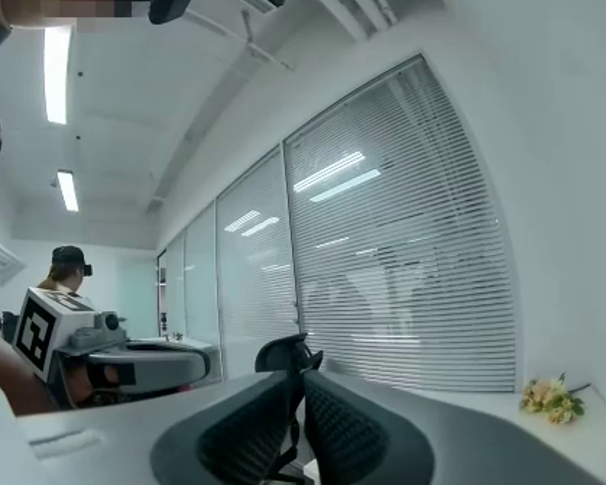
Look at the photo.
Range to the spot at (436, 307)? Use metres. Approximately 0.819 metres.
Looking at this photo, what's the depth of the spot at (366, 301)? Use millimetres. Approximately 1042 millimetres.
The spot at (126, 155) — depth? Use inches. Approximately 108.1 inches.
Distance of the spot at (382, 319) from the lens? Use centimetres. Approximately 97.1 centimetres.
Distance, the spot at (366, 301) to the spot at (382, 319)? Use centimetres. Approximately 11.7 centimetres.
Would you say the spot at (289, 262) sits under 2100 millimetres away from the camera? Yes.
